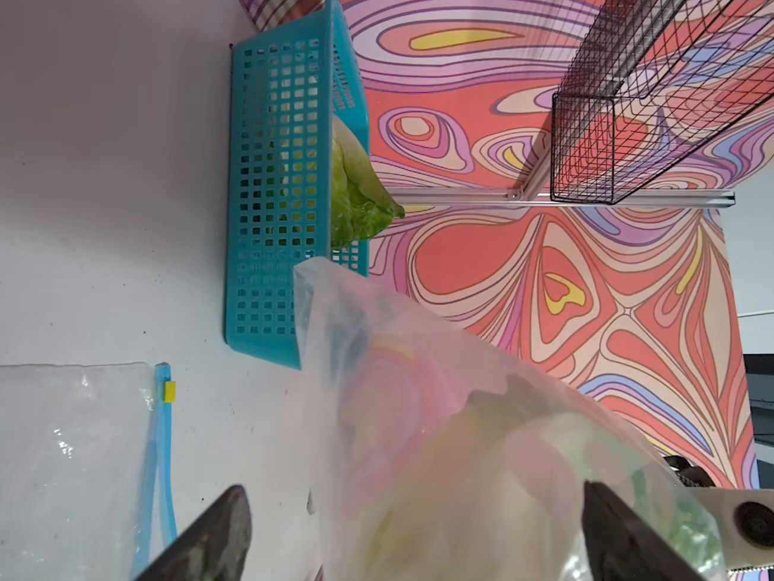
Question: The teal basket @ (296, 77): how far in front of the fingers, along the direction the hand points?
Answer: 341 mm

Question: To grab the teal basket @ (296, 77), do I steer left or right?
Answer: Left

